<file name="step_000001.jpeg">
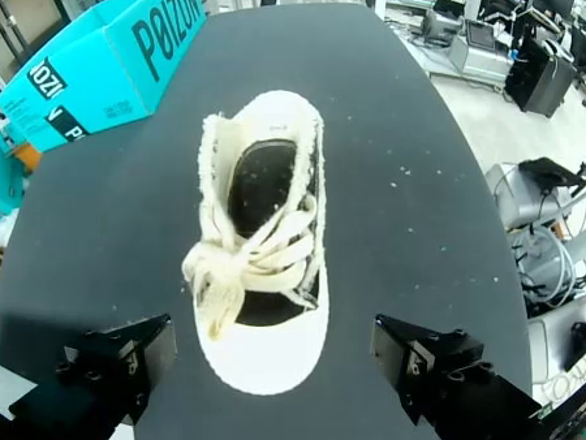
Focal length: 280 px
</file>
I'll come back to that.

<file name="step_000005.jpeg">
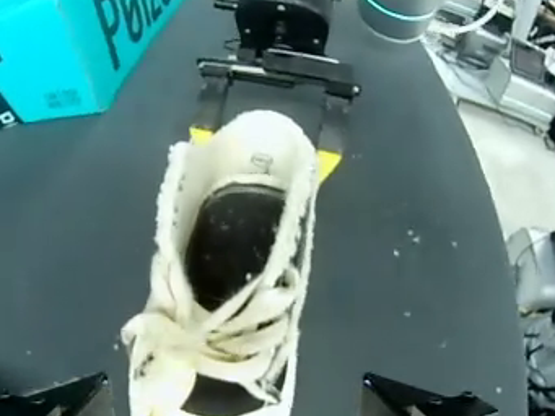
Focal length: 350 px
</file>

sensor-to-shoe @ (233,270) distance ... 16.7 cm.
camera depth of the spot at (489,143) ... 150.5 cm.
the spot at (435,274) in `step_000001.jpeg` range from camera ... 21.2 cm.
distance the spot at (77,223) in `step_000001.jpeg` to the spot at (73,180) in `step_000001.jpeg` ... 8.4 cm.
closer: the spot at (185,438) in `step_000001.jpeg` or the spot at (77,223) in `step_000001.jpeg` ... The spot at (185,438) in `step_000001.jpeg`.
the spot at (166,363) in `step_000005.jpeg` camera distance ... 13.1 cm.
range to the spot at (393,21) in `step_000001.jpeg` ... 187.2 cm.
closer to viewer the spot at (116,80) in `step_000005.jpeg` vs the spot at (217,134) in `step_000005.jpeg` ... The spot at (217,134) in `step_000005.jpeg`.
